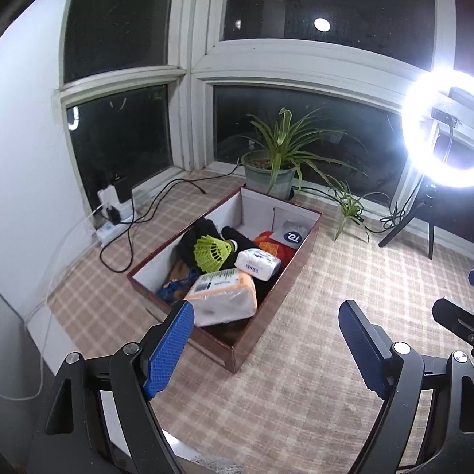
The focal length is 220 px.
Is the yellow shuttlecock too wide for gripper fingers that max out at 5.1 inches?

no

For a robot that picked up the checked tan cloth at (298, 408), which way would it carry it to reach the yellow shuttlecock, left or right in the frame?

left

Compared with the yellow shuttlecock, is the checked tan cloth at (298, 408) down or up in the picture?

down

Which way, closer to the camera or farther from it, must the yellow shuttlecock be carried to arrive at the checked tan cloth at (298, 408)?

closer

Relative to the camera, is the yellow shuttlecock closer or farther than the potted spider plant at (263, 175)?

closer

